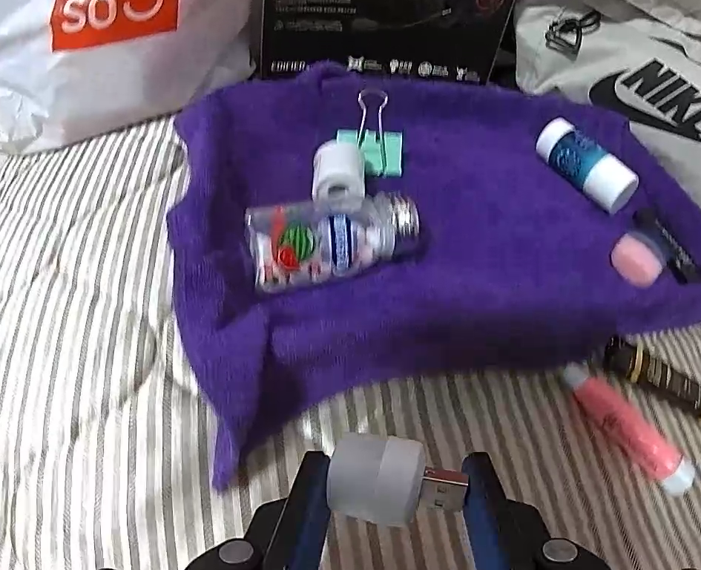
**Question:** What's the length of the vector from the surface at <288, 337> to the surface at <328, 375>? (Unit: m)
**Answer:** 0.026

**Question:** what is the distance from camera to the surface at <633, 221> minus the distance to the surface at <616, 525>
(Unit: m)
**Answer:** 0.136

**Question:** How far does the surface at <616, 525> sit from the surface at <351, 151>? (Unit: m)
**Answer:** 0.237

